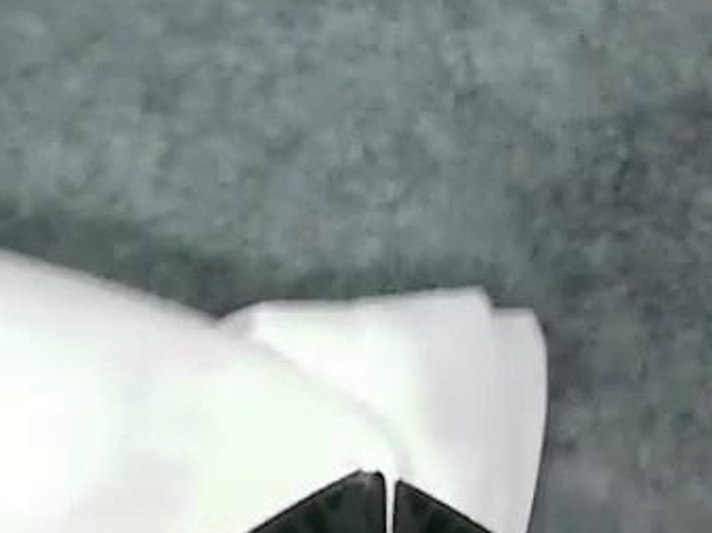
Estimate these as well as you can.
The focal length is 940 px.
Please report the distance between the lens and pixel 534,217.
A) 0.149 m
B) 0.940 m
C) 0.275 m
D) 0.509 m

A

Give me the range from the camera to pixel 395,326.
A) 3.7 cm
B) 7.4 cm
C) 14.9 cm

C

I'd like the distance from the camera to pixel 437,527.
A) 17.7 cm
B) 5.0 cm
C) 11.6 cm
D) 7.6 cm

C

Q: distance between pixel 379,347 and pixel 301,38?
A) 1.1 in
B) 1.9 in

B

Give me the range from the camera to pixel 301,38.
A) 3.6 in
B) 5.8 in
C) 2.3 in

B

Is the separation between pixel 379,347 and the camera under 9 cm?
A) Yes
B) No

B

